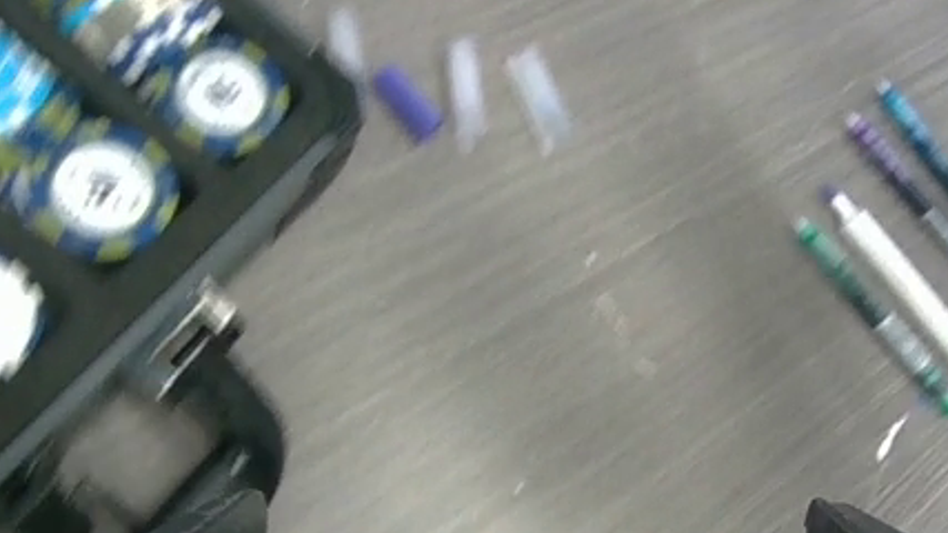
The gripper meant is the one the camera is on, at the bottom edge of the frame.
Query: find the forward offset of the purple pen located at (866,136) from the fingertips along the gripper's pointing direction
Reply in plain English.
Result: Close to 32.7 cm.
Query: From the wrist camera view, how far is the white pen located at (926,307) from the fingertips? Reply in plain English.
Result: I estimate 36.7 cm.
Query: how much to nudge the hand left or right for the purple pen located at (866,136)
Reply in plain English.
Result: 16.0 cm to the right to line up with the purple pen located at (866,136).
